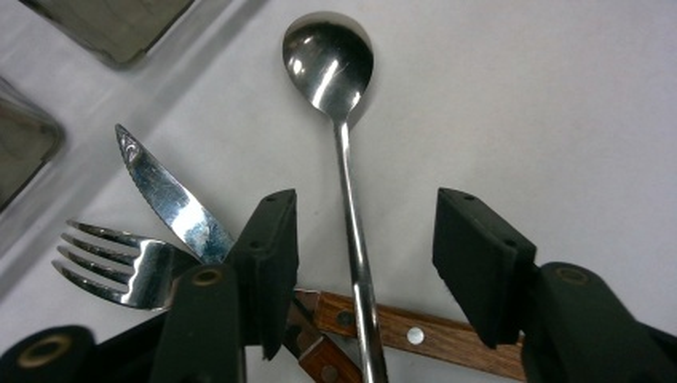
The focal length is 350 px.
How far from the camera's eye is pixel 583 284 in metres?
0.06

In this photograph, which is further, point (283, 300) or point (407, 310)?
point (407, 310)

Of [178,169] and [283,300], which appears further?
[178,169]

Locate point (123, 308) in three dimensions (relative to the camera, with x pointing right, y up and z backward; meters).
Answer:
(-0.083, -0.045, -0.134)

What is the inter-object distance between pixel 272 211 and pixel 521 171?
11.1cm

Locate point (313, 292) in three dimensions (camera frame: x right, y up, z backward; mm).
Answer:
(-9, -38, -130)

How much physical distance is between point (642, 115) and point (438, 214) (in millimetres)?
124

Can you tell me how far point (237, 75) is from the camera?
5.78 inches

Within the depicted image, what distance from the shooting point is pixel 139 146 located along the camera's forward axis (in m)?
0.13

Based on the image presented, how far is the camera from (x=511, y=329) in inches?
2.87

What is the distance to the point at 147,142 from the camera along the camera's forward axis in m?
0.14

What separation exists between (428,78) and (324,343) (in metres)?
0.12

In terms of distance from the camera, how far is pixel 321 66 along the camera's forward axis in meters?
0.14

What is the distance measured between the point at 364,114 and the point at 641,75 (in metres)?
0.12

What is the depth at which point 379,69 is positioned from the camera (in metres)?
0.15

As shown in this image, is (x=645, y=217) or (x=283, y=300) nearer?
(x=283, y=300)

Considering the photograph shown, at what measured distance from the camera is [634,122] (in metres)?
0.15
